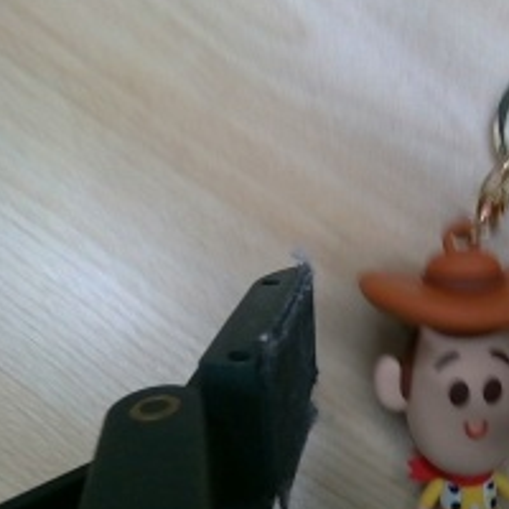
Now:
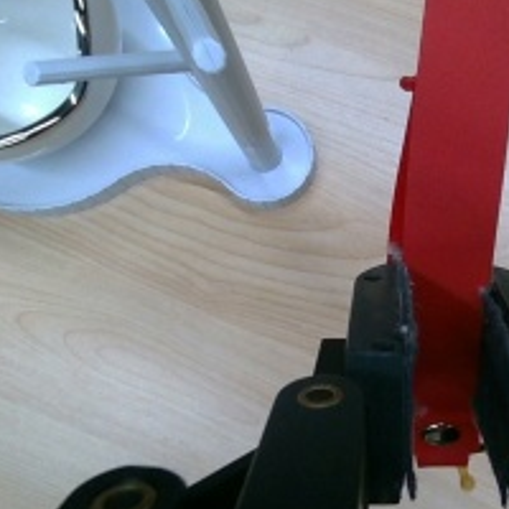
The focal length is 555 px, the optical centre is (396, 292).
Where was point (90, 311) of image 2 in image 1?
out of view
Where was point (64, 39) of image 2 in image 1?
out of view
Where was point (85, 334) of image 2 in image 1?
out of view
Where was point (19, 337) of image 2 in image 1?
out of view
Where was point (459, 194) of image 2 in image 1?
moved
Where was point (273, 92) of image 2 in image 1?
out of view
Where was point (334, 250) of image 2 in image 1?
out of view
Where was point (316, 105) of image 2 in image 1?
out of view
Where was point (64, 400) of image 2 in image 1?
out of view
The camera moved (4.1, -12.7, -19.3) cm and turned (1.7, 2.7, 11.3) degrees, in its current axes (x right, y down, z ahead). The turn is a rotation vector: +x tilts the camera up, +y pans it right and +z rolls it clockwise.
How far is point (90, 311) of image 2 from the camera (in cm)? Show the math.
Same point in image 1: out of view, so can't triangulate
Depth ~ 32.6 cm
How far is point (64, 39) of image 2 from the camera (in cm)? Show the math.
Same point in image 1: out of view, so can't triangulate
Depth ~ 31.6 cm
